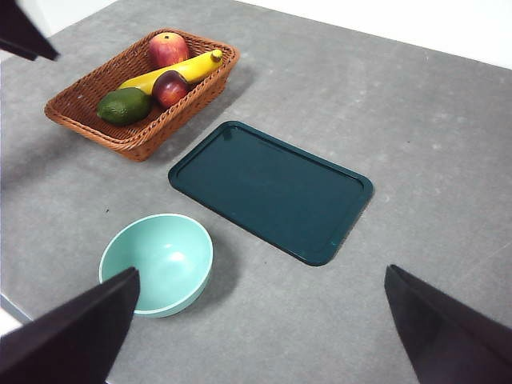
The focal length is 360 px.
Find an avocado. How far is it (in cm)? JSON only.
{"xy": [123, 104], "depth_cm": 57.8}
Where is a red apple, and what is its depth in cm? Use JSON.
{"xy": [167, 47], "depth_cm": 65.6}
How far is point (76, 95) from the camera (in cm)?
60.0
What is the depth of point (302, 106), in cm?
63.4
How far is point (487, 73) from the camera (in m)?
0.673
